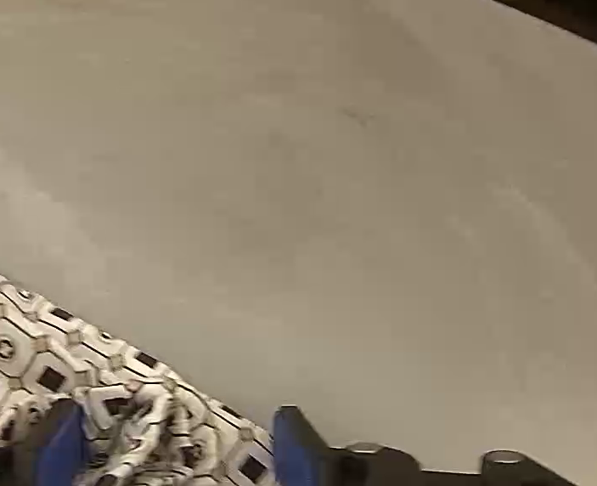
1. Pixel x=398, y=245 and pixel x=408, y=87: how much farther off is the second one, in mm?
60 millimetres.
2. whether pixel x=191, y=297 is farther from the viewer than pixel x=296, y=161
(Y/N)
N.
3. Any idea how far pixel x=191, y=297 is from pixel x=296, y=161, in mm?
75 millimetres.
